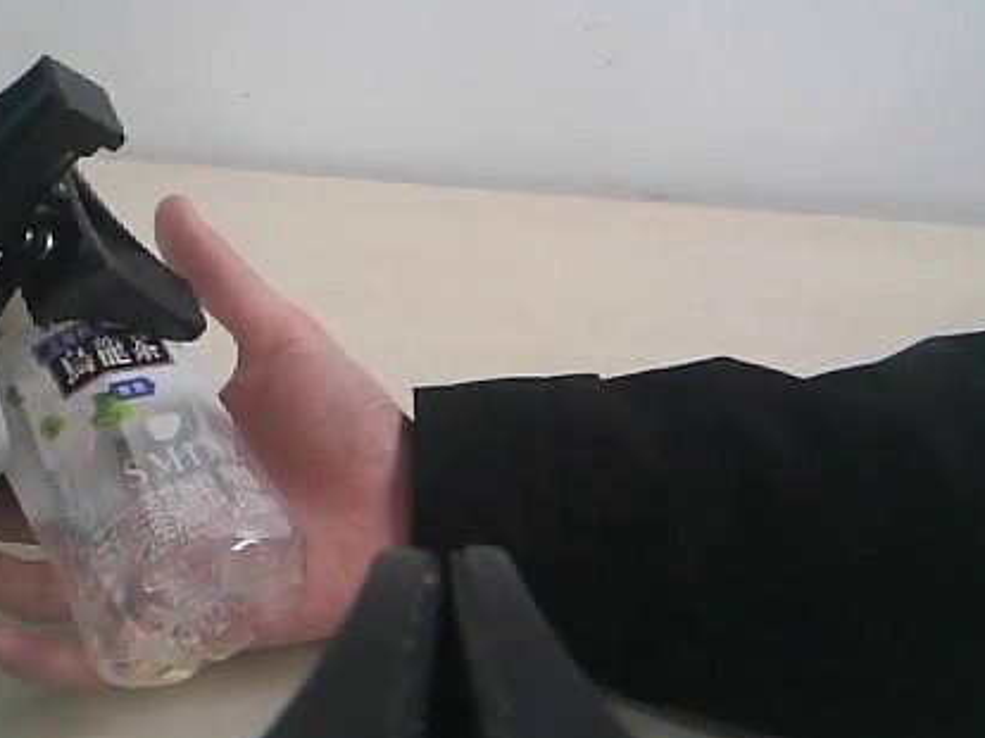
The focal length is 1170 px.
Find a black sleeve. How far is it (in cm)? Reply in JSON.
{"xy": [824, 522], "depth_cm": 32.0}
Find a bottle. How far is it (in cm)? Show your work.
Position in the image: (155, 498)
Opposite edges: (34, 525), (232, 422)
Span in pixels = √((232 − 34)² + (525 − 422)²) = 223 px
Real span ≈ 5.0 cm
Distance = focal length × real span / span in pixels = 1170 × 5.0 / 223 = 26.2 cm
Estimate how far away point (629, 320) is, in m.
0.570
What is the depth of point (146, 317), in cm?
28.8
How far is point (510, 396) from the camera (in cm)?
34.6
